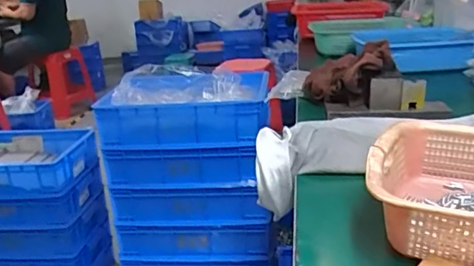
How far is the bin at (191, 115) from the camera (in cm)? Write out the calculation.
Opposite edges: (92, 111), (267, 105)
Actual size ≈ 44.1 cm
Size in pixels = √((267 - 92)² + (111 - 105)²) = 175 px
Focal length ≈ 500 px
Distance from the camera = focal length · actual size / size in pixels = 500 · 44.1 / 175 = 126.0 cm
